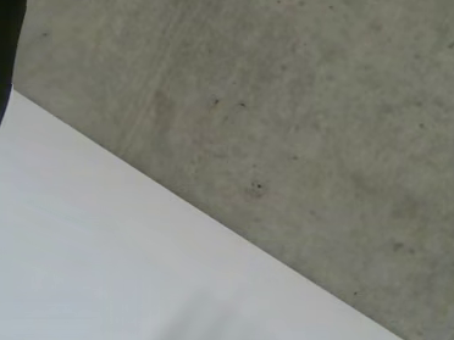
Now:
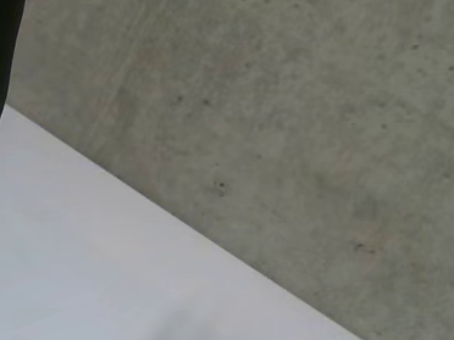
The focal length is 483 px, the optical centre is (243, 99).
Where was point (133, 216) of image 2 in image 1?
[174, 218]
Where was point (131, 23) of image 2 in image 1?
[166, 28]
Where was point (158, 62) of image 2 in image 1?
[193, 66]
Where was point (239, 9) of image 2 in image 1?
[274, 11]
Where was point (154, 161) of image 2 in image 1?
[191, 163]
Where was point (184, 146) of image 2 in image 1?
[221, 149]
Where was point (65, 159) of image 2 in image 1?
[105, 162]
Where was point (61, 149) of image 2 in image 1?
[100, 153]
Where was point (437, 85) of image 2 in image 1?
out of view
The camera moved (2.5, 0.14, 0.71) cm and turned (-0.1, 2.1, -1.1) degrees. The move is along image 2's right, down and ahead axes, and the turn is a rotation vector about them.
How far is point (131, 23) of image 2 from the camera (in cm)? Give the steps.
Match in image 1: (166, 28)
Lens distortion: small
Corrected for the turn = (166, 28) rotated by (0.1, -2.1, 1.1) degrees = (149, 25)
Disparity in x = 149 - 131 = 18 px
Pixels from centre = 149 - 243 = -94 px
Depth = (focal length * move right - pixels from centre * move ahead) / disparity = (483 * 2.5 - (-94) * 0.71) / 18 = (1207.5 - (-66.74)) / 18 = 1274.24 / 18 = 70.8 cm
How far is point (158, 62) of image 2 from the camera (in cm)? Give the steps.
Match in image 1: (193, 66)
Lens distortion: small
Corrected for the turn = (193, 66) rotated by (0.1, -2.1, 1.1) degrees = (176, 64)
Disparity in x = 176 - 158 = 18 px
Pixels from centre = 176 - 243 = -67 px
Depth = (focal length * move right - pixels from centre * move ahead) / disparity = (483 * 2.5 - (-67) * 0.71) / 18 = (1207.5 - (-47.57)) / 18 = 1255.07 / 18 = 69.7 cm
